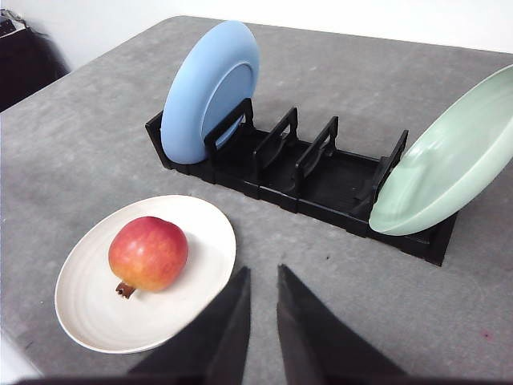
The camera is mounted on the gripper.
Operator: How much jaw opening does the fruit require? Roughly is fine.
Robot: 3 in
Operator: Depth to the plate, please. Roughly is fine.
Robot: 18 in
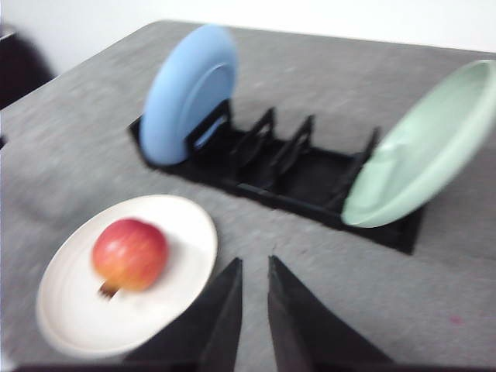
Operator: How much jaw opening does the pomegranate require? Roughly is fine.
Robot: 3 in
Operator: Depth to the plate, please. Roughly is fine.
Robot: 17 in
